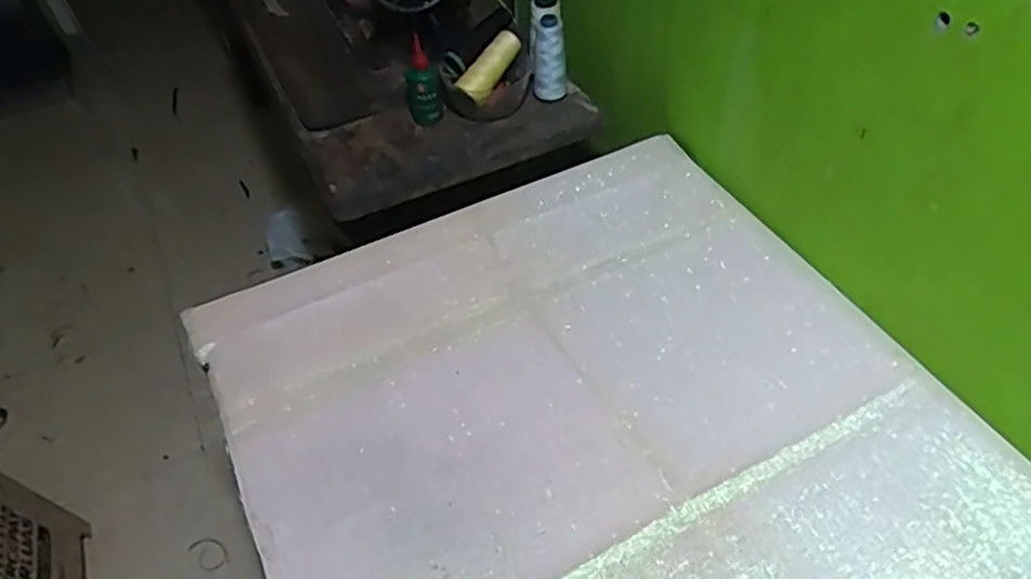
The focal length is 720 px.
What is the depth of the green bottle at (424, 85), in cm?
95.7
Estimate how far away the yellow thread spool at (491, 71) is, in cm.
96.4
